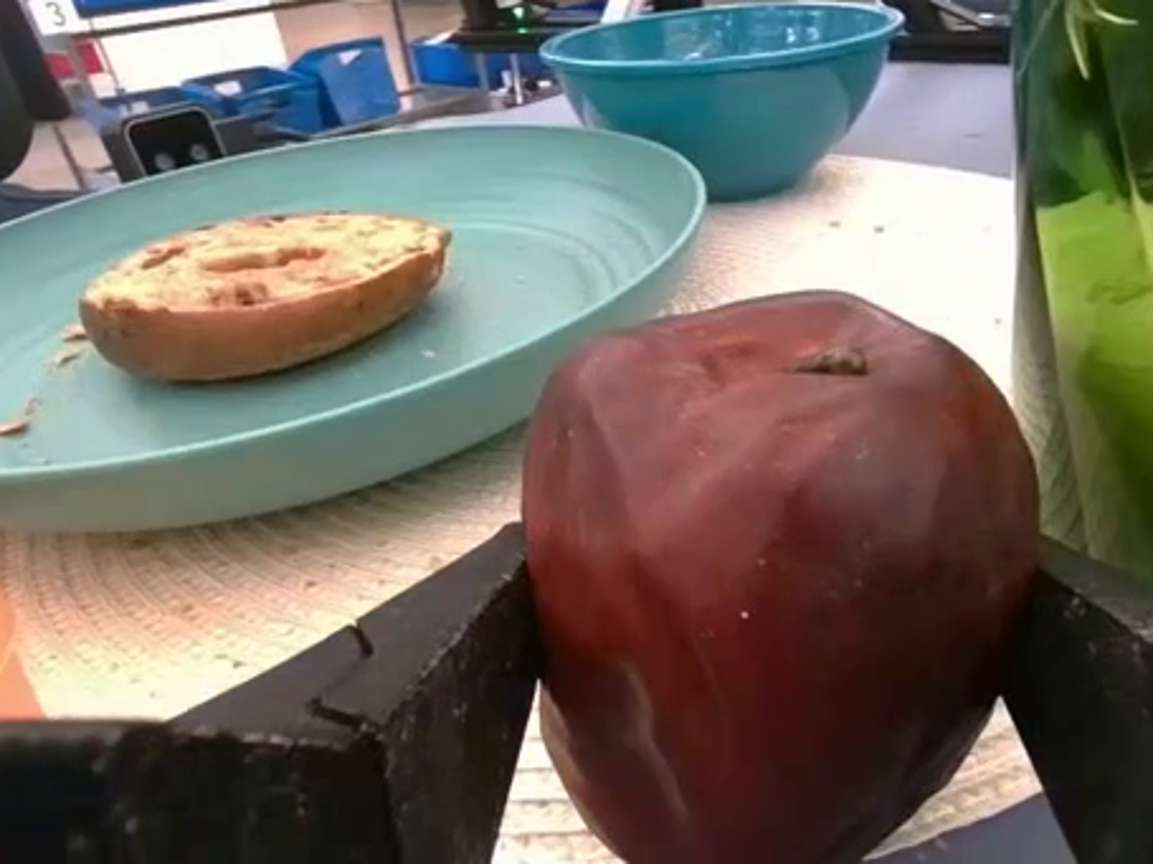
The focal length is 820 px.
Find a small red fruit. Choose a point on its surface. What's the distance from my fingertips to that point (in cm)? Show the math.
Where the fingertips would meet: at (758, 553), depth ≈ 10.9 cm
Small red fruit: at (776, 561), depth ≈ 7.3 cm
Ahead = object depth − fingertip depth = 7.3 − 10.9 = -3.6 cm
Right of the fingertips ≈ -0.2 cm
Down from the fingertips ≈ -0.5 cm
Straight-line distance = √(ahead² + right² + down²) = √((-3.6)² + (-0.2)² + (-0.5)²) = 3.6 cm
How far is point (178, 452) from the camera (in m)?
0.147
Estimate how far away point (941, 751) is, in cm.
8.6
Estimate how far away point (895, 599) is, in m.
0.076
